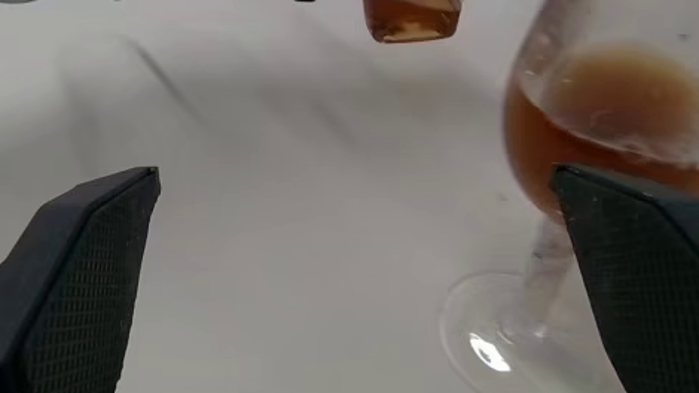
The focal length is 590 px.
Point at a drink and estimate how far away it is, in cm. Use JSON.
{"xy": [405, 9], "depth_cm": 33.8}
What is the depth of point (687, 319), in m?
0.07
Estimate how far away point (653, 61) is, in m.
0.15
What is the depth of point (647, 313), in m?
0.08
